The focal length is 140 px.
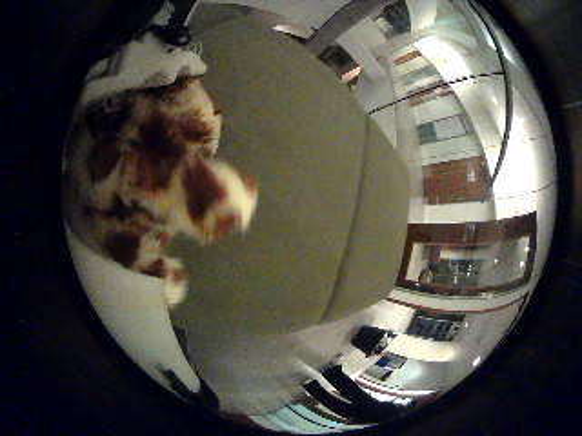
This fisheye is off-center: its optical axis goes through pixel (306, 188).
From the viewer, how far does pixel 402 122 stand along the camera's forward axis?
2367mm

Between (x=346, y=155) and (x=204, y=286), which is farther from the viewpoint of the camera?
(x=346, y=155)

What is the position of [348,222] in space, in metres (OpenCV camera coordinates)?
(0.103, 0.092, 0.325)

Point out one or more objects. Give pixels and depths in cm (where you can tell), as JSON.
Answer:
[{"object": "grey-green mat", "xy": [301, 208], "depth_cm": 24.5}, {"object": "plush toy", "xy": [159, 195]}]

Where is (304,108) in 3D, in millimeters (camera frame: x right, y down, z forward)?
(-5, -169, 272)

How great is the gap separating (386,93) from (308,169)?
13.920 feet

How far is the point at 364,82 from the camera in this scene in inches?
155.84

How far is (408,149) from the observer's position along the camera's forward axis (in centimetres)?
207.1

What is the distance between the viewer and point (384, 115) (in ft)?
8.376

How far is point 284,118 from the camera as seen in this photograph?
0.240m

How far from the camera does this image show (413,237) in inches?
51.41

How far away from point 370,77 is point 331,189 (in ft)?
17.960

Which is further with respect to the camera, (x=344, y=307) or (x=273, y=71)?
(x=344, y=307)

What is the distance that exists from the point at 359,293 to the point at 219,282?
1.336ft

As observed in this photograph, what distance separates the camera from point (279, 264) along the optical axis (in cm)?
20.9

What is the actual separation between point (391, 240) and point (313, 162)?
501 millimetres

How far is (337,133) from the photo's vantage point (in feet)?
1.078

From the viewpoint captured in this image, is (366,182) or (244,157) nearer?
(244,157)
